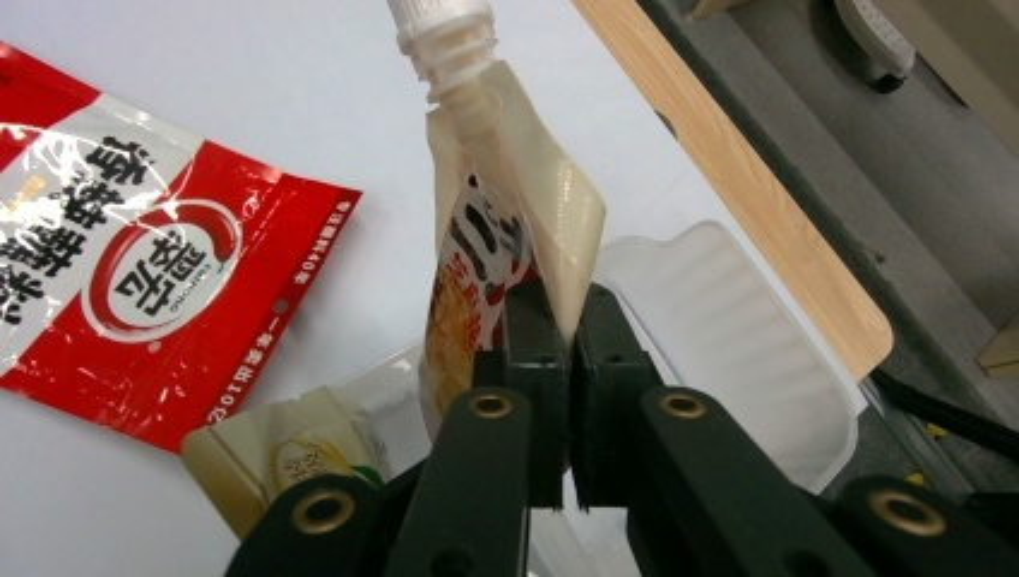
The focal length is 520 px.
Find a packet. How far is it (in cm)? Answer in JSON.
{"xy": [167, 239], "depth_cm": 27.2}
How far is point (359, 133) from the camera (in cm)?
32.9
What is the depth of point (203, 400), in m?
0.234
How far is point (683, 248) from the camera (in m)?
0.278
